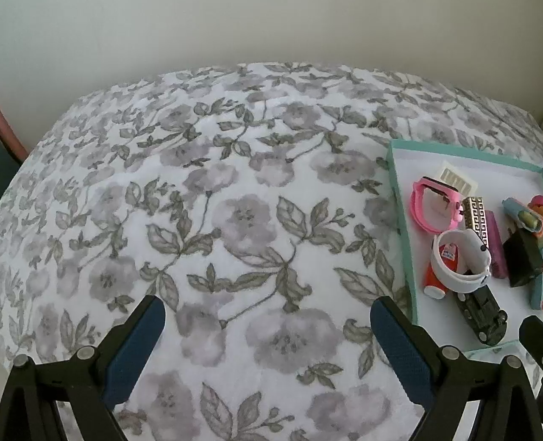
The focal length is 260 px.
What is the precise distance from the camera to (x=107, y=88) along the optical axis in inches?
22.30

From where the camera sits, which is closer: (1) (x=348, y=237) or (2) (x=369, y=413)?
(2) (x=369, y=413)

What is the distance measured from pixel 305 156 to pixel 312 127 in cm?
5.4

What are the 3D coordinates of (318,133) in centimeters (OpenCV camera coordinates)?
(6.1, -11.2, 32.0)

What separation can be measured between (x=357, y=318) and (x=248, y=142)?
24.6 centimetres

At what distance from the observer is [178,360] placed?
19.5 cm

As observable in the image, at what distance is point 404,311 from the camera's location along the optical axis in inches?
7.73

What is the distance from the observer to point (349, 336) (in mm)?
193

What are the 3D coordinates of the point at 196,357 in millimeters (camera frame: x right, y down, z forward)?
(-64, 118, 196)

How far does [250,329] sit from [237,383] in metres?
0.049

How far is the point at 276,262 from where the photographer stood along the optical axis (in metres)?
0.238

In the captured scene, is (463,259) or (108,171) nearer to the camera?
(463,259)

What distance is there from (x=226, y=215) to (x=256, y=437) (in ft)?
0.712

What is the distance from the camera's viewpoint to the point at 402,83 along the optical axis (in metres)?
0.385

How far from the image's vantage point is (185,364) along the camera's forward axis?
19.3 centimetres

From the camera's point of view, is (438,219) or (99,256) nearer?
(438,219)

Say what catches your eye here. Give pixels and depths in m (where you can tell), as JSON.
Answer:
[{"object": "shallow teal-rimmed tray", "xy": [402, 201]}, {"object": "floral bedspread", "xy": [225, 210], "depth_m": 0.276}]

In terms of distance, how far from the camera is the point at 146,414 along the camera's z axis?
0.543 feet
